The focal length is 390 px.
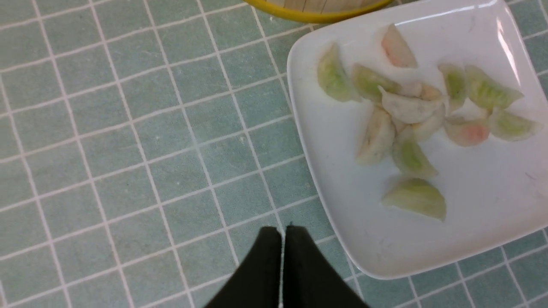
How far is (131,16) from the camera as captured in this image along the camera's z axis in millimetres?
365

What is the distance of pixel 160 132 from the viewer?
0.351 metres

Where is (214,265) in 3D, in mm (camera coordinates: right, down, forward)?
(-54, 93, 339)

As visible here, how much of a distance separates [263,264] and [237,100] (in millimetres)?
286

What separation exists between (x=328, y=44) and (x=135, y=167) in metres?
0.208

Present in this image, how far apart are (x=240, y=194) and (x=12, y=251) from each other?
0.642 feet

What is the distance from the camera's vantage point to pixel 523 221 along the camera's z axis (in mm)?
364

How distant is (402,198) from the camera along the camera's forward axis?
0.347m

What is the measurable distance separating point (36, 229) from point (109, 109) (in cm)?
11.9

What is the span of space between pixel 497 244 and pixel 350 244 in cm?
13.3

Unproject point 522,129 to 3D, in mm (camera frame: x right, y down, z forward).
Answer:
(234, -28, 368)

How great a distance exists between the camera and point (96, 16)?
0.362m

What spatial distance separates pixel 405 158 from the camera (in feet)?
1.154

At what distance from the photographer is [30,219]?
0.331m

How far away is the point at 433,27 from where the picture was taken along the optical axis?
38.2cm

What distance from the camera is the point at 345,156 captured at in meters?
0.358

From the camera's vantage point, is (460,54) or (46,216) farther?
(460,54)

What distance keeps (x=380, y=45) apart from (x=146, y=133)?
0.770 ft

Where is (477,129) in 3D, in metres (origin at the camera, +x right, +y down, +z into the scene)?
(0.188, -0.028, 0.363)
